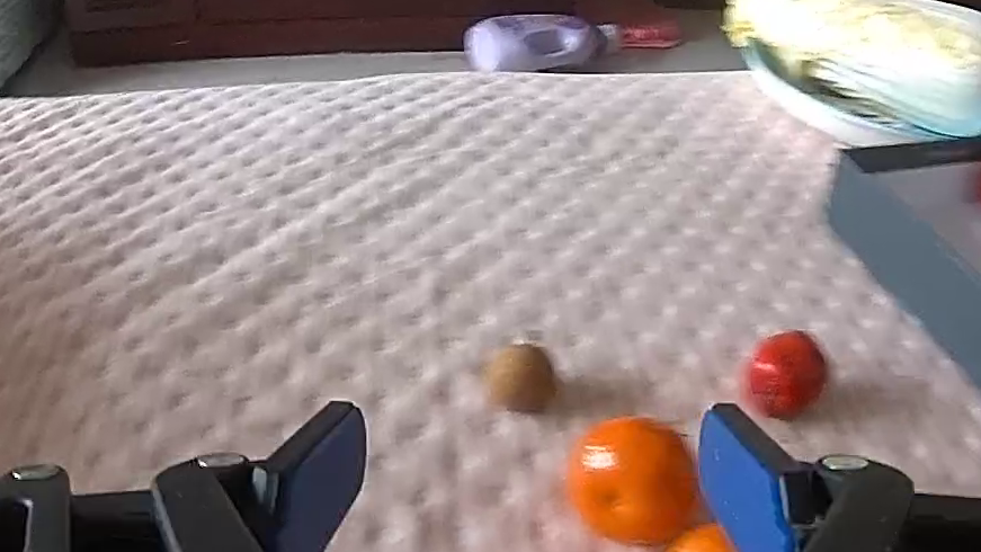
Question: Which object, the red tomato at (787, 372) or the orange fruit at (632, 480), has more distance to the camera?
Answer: red tomato

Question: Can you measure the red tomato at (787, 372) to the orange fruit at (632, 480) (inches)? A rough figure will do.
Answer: 3

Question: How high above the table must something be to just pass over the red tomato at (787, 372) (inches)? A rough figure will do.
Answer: 1

